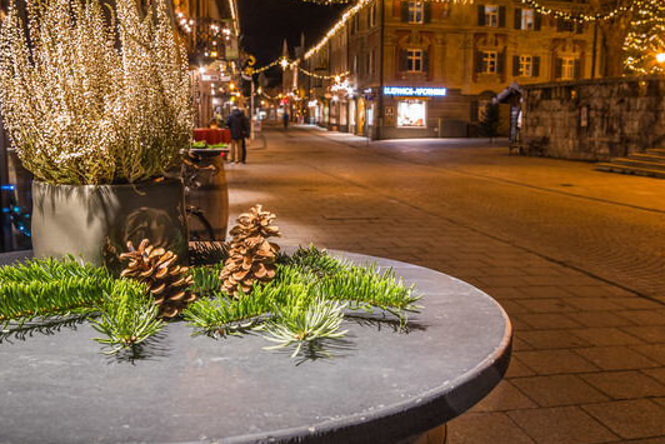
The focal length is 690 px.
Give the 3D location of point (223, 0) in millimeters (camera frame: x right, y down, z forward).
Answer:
(-6060, -12255, 38597)

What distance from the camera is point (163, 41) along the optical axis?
194 cm

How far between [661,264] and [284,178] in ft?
35.7

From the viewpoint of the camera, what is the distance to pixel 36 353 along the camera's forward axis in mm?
1350

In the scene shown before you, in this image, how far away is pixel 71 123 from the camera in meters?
1.69

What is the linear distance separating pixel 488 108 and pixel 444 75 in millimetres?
3721

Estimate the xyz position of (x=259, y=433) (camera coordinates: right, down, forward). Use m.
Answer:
(-0.11, 0.31, 0.99)

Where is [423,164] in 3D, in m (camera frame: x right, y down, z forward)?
(2.84, -1.79, 21.68)

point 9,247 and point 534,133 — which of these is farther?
point 534,133

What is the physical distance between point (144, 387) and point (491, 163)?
21542 millimetres

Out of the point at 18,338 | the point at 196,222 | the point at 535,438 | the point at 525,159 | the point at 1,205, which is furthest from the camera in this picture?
the point at 525,159

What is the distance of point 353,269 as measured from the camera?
1.76 m

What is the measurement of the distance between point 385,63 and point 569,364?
38.7m

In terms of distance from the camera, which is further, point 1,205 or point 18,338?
point 1,205

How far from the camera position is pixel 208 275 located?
70.6 inches

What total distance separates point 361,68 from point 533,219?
3796cm

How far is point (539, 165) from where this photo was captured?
824 inches

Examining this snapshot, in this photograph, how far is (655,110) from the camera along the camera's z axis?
19504 mm

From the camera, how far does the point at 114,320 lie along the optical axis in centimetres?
140

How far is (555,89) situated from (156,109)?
24160mm

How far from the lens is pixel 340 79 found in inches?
2118

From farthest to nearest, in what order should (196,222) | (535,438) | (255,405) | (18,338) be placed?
(196,222)
(535,438)
(18,338)
(255,405)

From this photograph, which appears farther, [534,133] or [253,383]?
[534,133]
